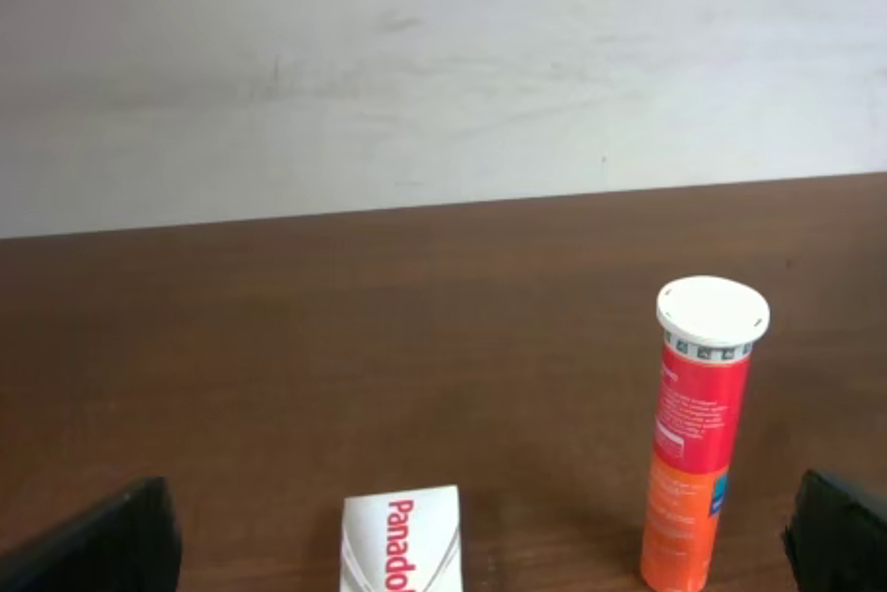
**How wide does the white cap at (712, 309) measure?
a. 3.5 cm
b. 5.8 cm**
a

**What's the depth to the white cap at (712, 309)?
a. 82.9 cm
b. 32.2 cm
c. 20.0 cm
d. 51.6 cm**
c

**the depth at the white box at (399, 526)?
a. 26.2 cm
b. 74.1 cm
c. 44.0 cm
d. 124.6 cm**
a

**The white cap at (712, 309) to the white box at (399, 526), how far?
a. 8.5 cm
b. 15.4 cm
c. 27.9 cm**
b

